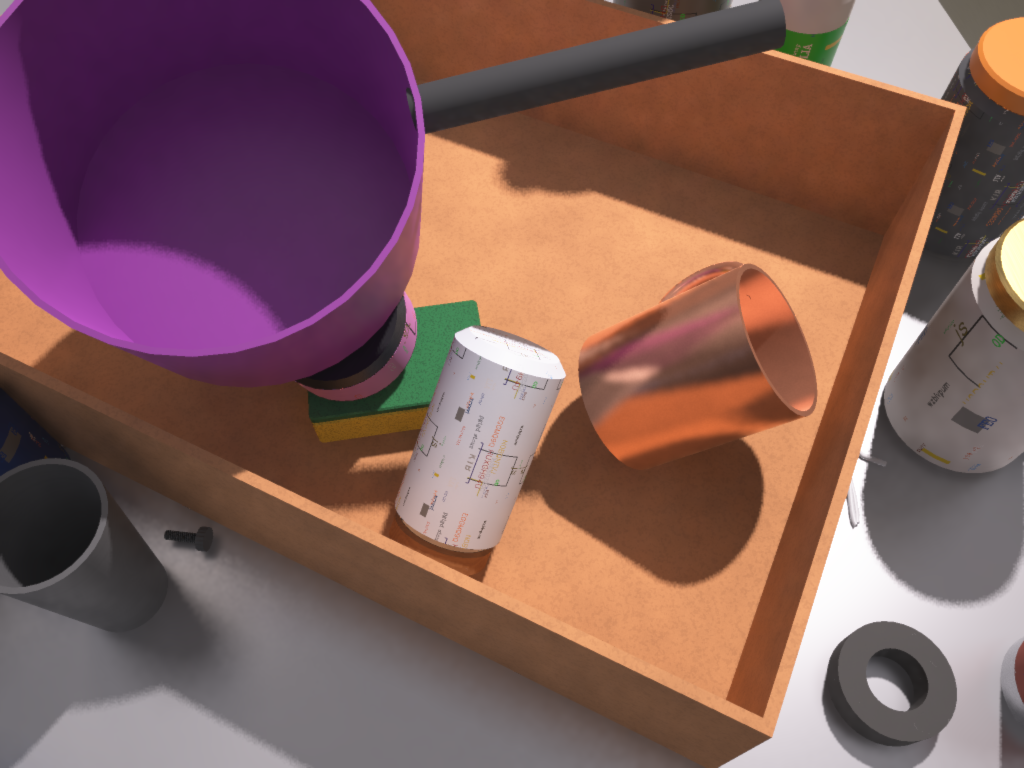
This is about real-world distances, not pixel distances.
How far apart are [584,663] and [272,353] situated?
7.82 inches

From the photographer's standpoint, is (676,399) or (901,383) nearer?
(676,399)

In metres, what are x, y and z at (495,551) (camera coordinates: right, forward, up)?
(-0.010, 0.499, -0.099)

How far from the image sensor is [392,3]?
652mm

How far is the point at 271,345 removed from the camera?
36.8cm

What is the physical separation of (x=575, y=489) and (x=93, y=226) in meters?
0.316

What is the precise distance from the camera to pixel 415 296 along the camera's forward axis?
1.946 ft

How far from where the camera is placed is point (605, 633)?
0.474m

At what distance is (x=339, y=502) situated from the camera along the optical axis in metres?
0.515

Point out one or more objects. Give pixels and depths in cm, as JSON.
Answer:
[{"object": "cup", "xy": [60, 533], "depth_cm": 45.5}, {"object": "pot", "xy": [256, 165], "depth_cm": 48.6}]

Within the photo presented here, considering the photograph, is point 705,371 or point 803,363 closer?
point 705,371

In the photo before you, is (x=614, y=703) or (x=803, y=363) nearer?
(x=614, y=703)

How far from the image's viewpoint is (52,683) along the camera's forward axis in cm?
46.5

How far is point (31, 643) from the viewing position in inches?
18.75

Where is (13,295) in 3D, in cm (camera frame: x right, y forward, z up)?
(-35.1, 59.5, 6.2)

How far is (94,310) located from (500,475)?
0.754 feet

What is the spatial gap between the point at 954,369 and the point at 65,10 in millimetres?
486

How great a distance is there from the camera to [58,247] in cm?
44.0
